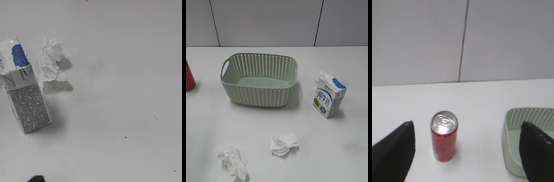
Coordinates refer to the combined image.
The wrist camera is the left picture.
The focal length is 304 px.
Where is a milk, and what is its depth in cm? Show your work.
Position in the image: (23, 85)
Opposite edges: (4, 40), (37, 129)
Apparent size = sqrt((37 - 4)^2 + (129 - 40)^2) = 95 px
True size ≈ 11.5 cm
Distance = focal length * true size / apparent size = 304 * 11.5 / 95 = 36.8 cm
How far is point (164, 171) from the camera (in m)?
0.364
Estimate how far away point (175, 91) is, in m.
0.447
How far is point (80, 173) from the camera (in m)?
0.365
